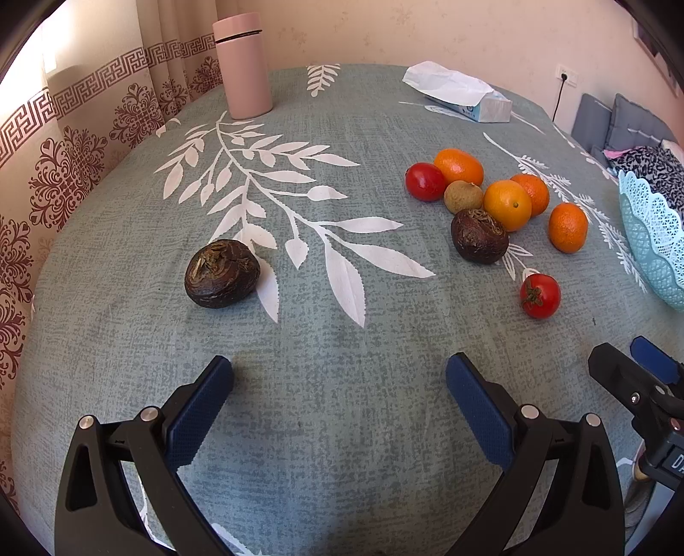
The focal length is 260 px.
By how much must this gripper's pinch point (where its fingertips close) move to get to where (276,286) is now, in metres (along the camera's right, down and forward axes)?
(-0.033, -0.033, 0.009)

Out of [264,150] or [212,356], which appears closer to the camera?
[212,356]

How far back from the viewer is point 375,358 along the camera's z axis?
11.4 centimetres

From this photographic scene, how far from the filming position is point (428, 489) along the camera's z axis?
0.077 meters

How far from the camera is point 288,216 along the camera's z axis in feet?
0.564

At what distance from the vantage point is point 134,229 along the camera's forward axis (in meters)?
0.166

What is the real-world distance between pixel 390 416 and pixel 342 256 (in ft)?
0.292

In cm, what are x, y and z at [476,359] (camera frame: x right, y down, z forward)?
(6.6, 3.7, 11.0)

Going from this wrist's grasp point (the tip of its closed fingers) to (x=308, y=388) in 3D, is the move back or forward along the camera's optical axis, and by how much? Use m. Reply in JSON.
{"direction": "back", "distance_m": 0.024}

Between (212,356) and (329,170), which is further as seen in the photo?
(329,170)

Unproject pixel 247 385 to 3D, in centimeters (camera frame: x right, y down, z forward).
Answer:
(-4.1, 4.6, 10.7)

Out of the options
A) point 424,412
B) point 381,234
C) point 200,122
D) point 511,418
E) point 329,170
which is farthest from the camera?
point 200,122

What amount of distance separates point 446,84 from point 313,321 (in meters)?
0.366

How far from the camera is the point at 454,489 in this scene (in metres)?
0.075

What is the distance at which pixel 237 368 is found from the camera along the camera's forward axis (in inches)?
4.38

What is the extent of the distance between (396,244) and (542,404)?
125 millimetres

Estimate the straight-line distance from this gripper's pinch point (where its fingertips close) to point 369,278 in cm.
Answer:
4.1

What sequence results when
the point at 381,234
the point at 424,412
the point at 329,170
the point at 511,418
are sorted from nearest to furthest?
the point at 511,418, the point at 424,412, the point at 381,234, the point at 329,170

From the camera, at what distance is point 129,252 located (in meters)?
0.154

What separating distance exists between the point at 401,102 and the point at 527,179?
0.239 m

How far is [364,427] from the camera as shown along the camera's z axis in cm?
9.5

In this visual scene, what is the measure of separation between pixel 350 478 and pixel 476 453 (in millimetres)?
55

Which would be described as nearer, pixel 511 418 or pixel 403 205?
pixel 511 418

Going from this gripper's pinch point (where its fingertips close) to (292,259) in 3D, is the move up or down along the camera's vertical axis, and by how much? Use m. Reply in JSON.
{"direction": "up", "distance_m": 0.048}

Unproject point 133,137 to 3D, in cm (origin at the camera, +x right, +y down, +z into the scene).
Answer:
(-38.2, -26.8, 32.0)

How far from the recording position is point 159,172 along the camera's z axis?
0.692 feet

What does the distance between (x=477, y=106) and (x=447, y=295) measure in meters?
0.310
